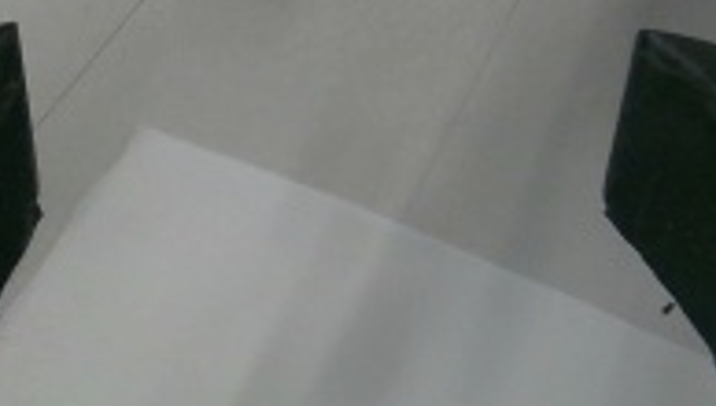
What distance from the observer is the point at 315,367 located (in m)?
0.171

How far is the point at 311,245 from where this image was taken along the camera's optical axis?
184 millimetres

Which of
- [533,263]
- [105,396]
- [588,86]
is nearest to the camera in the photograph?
[105,396]

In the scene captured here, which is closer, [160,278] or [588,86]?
[160,278]

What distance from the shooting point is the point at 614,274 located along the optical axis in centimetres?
18.7

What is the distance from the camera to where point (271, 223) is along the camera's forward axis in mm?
186

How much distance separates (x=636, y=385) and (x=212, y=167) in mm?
105

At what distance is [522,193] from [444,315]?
0.037 metres

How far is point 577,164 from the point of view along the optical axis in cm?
19.9

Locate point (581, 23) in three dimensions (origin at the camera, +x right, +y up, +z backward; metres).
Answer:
(0.059, 0.048, -0.220)

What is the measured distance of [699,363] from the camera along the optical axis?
17.8cm

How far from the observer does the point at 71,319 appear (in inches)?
6.78

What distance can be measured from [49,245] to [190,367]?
4.5cm

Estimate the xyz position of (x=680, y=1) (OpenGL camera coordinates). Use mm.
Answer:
(87, 55, -226)

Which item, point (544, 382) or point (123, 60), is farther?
point (123, 60)

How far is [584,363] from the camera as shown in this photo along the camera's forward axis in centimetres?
17.6

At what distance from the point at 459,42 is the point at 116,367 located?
0.120 m

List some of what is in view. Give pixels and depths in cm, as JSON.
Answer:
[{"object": "white paper slip", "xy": [374, 389], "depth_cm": 17.0}]
